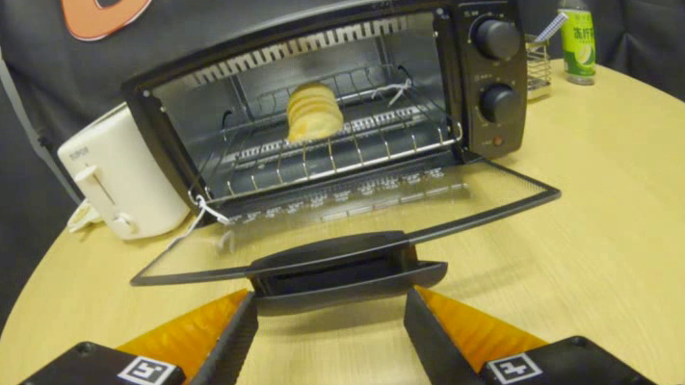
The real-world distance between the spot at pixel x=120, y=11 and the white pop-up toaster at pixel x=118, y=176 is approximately 53.6 centimetres.
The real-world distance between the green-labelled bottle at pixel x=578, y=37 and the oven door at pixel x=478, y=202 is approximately 37.9 centimetres.
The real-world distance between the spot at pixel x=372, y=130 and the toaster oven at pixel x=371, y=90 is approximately 10.9 centimetres.
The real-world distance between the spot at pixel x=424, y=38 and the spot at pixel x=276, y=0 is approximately 42.0 centimetres.
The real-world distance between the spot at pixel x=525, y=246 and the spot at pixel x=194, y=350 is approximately 21.6 centimetres.
